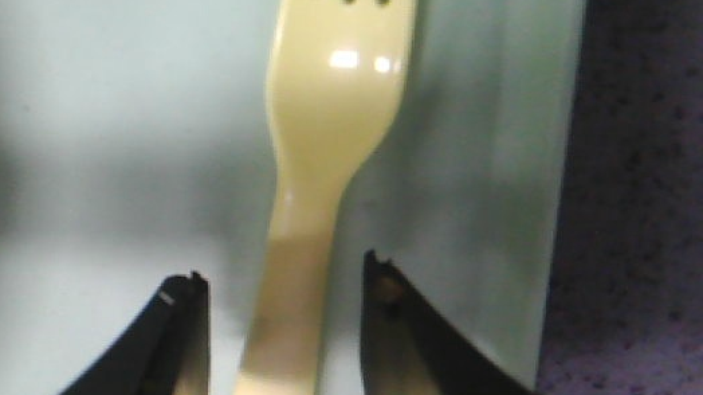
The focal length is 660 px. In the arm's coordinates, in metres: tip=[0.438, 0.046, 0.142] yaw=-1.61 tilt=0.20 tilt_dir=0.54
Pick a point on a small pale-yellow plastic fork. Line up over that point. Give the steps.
Small pale-yellow plastic fork: at (337, 67)
Going straight down, the gripper lands at: (295, 279)
Error right in the image ≈ 0.008 m
Error up in the image ≈ 0.043 m
Image right, in the arm's axes = (cos(yaw), sin(yaw)) = (cos(-1.61), sin(-1.61)) = (-0.039, -0.999)
Image up, in the arm's axes = (-sin(yaw), cos(yaw)) = (0.999, -0.039)
Move = error right × image right + error up × image up = 0.008 × (-0.039, -0.999) + 0.043 × (0.999, -0.039) = (0.043, -0.010) m
New position = tip + move = (0.438, 0.046) + (0.043, -0.010) = (0.481, 0.036) m
Length of the move = √(0.043² + (-0.010)²) = 0.044 m
Lined up before the move (within 0.02 m)? 0.044 ≥ 0.02, so no
